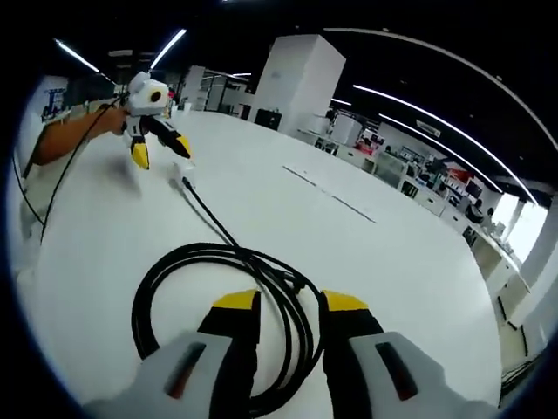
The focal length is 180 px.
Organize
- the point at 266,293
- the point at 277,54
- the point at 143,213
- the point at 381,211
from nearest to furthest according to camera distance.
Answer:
1. the point at 266,293
2. the point at 143,213
3. the point at 381,211
4. the point at 277,54

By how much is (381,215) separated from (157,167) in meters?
0.552

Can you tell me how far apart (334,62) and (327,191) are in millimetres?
3688

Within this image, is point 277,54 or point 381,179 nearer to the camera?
point 381,179

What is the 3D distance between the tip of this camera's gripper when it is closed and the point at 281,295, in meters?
0.049

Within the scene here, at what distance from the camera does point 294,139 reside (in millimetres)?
1204

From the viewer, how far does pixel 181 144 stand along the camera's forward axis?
26.8 cm

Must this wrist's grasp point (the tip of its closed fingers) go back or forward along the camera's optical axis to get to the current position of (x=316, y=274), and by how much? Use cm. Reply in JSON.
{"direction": "forward", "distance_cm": 7.8}

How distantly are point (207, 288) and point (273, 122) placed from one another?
3091 mm

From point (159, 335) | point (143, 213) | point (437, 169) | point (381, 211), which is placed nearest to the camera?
point (159, 335)

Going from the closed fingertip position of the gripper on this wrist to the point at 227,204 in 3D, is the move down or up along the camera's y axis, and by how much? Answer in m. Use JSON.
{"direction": "up", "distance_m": 0.068}

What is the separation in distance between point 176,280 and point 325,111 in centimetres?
393.1

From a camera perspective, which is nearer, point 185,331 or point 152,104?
point 185,331

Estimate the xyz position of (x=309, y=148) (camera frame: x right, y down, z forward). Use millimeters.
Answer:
(114, -367, 1006)

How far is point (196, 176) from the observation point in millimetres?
321

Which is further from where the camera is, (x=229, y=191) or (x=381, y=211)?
(x=381, y=211)

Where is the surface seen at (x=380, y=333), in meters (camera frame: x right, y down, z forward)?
(0.041, 0.055, 0.063)

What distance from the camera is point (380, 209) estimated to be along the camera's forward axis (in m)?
0.482

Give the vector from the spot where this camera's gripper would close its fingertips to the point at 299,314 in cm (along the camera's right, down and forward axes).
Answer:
(-0.2, 3.9, 2.5)

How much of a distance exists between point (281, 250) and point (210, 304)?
0.366 ft

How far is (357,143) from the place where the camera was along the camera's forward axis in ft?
8.944

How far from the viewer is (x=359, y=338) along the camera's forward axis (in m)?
0.062

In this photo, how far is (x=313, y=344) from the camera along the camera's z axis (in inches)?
5.06

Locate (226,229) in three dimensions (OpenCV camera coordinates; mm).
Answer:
(-80, 20, 226)

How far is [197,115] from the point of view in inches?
46.59

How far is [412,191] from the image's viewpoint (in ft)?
6.387

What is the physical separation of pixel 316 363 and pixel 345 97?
21.711 feet
